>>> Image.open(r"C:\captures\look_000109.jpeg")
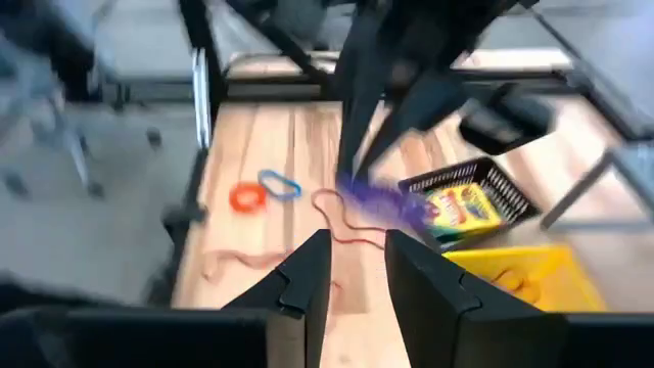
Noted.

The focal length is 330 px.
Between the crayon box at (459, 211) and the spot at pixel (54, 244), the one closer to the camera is the crayon box at (459, 211).
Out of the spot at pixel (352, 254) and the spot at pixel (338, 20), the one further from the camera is the spot at pixel (352, 254).
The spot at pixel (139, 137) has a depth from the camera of 69.9 inches.
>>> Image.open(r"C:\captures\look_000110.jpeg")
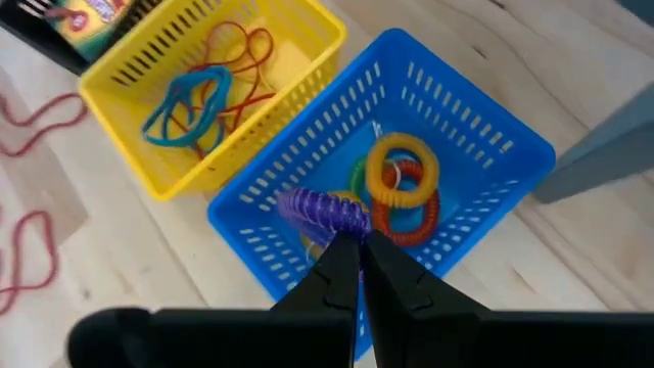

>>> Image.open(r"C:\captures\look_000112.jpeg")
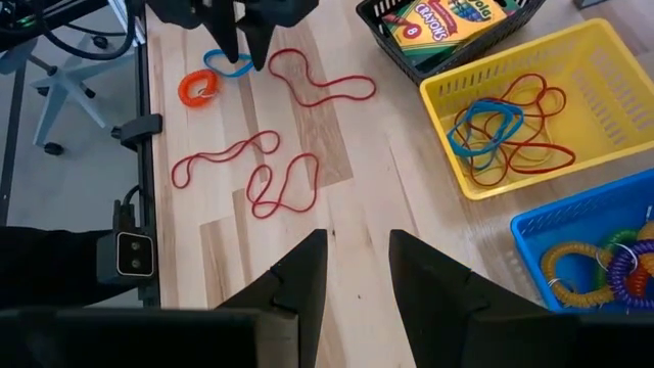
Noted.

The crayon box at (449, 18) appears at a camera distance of 12.7 inches.
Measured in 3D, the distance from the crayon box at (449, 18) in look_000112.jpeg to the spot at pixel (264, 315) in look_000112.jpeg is 14.1 inches.
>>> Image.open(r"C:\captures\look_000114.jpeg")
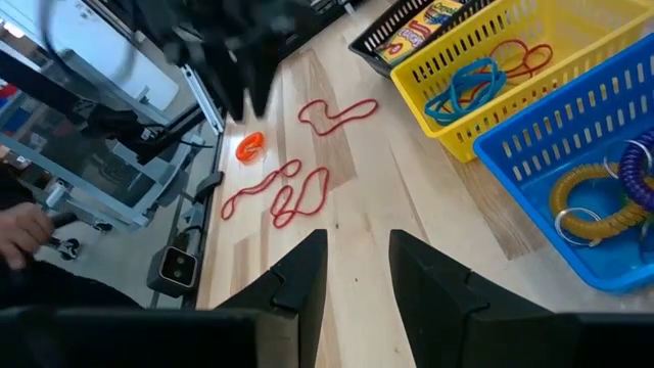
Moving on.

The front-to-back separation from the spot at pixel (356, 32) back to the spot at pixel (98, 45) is 121.8 inches.
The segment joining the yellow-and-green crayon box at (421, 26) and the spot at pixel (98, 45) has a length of 174.3 inches.
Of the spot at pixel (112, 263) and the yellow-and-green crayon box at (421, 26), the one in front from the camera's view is the yellow-and-green crayon box at (421, 26).
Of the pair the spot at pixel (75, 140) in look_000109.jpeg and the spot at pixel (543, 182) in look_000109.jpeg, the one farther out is the spot at pixel (75, 140) in look_000109.jpeg.
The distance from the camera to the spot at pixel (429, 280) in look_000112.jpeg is 2.9 inches.
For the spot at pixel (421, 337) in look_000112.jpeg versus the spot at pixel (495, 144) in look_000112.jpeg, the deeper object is the spot at pixel (495, 144) in look_000112.jpeg.
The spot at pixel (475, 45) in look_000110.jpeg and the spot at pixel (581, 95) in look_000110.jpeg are 3.0 inches apart.
